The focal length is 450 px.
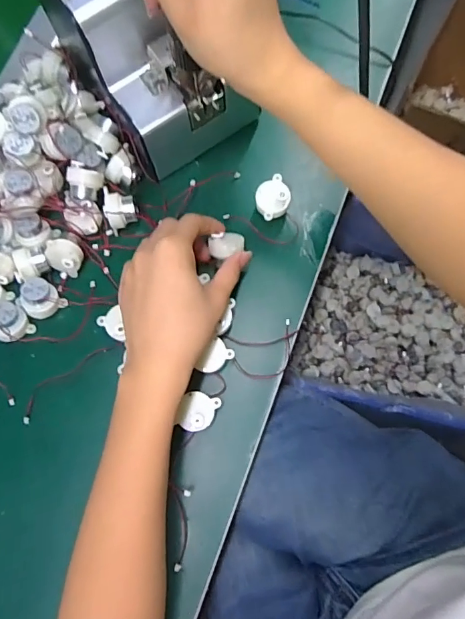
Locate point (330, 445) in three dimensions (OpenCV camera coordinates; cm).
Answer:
(10.3, 14.3, 47.4)

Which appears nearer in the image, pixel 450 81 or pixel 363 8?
pixel 363 8

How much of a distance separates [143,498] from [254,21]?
0.31 metres

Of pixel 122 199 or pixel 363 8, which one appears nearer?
pixel 363 8

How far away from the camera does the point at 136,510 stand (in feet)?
1.01

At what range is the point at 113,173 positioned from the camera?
429mm

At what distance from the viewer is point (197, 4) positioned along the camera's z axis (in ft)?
0.85

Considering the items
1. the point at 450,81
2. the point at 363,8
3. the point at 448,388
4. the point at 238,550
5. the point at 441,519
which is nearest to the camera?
the point at 363,8

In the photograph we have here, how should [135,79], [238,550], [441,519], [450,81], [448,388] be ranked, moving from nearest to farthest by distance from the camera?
1. [135,79]
2. [441,519]
3. [238,550]
4. [448,388]
5. [450,81]

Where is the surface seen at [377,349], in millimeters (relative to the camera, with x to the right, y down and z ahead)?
(335, 92, 1048)

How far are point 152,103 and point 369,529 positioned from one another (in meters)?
0.45

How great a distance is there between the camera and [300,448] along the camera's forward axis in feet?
1.54

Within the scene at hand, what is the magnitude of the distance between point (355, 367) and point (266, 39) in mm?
872

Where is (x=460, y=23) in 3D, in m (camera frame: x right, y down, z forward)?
(0.547, -0.688, 1.083)

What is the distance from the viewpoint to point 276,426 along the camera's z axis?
47.5 cm

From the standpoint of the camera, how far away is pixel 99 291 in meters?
0.42

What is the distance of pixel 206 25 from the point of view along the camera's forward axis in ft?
0.88

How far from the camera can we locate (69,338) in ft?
1.38

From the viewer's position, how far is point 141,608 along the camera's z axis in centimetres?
30.9

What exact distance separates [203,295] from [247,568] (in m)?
0.34

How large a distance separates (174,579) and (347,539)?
0.598 ft

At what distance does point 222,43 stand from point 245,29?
0.02 m

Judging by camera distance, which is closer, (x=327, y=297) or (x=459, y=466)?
(x=459, y=466)
